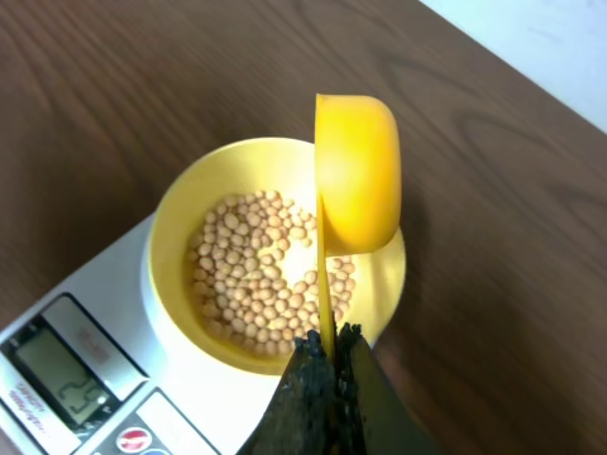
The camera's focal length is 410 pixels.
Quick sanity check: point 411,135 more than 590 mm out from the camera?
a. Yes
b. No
b

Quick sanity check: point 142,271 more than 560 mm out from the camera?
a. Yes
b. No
b

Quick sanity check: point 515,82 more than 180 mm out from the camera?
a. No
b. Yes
b

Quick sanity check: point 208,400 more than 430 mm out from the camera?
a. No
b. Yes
a

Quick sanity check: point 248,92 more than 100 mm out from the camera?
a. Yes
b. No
a

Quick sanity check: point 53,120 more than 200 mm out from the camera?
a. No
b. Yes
b

